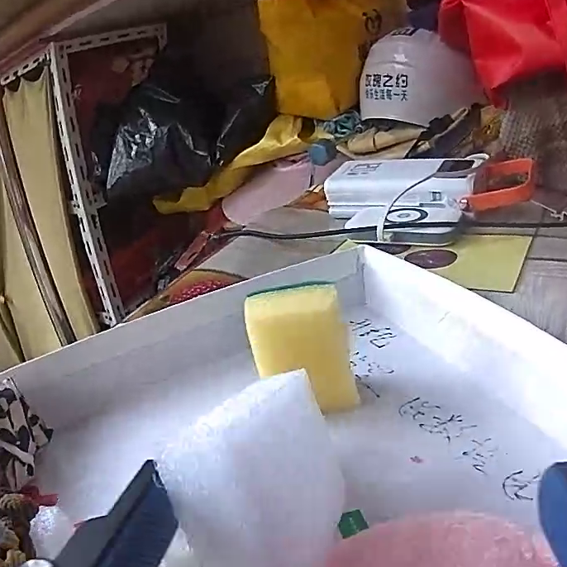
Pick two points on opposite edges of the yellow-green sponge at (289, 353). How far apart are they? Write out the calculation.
True size ≈ 4.3 cm
Edges: (254, 359), (349, 343)
Size in pixels = √((349 − 254)² + (359 − 343)²) = 96 px
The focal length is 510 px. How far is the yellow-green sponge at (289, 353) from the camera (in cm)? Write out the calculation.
Depth = focal length × true size / size in pixels = 510 × 4.3 / 96 = 22.8 cm
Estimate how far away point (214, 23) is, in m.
0.98
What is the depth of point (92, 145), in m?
0.85
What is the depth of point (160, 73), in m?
0.87
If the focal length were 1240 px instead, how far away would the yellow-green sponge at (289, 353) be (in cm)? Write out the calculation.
Depth = focal length × true size / size in pixels = 1240 × 4.3 / 96 = 55.5 cm
